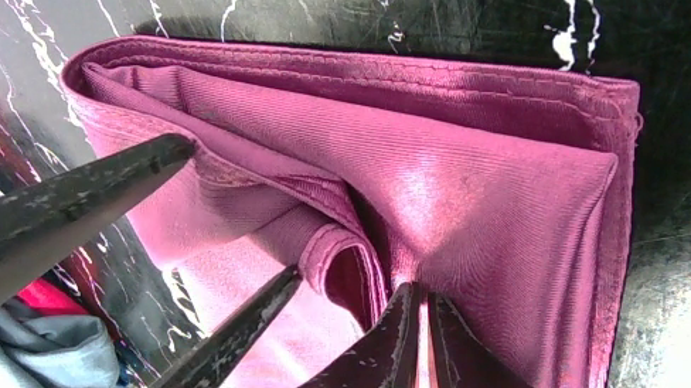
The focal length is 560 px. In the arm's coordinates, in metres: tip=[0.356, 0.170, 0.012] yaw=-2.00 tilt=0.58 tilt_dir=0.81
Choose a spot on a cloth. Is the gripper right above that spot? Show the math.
Cloth: at (470, 180)
Spot straight below the gripper: (430, 290)
Gap right in the picture ≈ 0.016 m
Gap up in the picture ≈ 0.049 m
Picture right, in the arm's axes = (cos(yaw), sin(yaw)) = (cos(-2.00), sin(-2.00)) = (-0.416, -0.909)
Picture up, in the arm's axes = (-sin(yaw), cos(yaw)) = (0.909, -0.416)
Move = gap right × picture right + gap up × picture up = 0.016 × (-0.416, -0.909) + 0.049 × (0.909, -0.416) = (0.038, -0.035) m
Target = tip + move = (0.356, 0.170) + (0.038, -0.035) = (0.394, 0.135) m
Distance to move = √(0.038² + (-0.035)²) = 0.052 m
Lined up (within 0.02 m)? 0.052 ≥ 0.02, so no
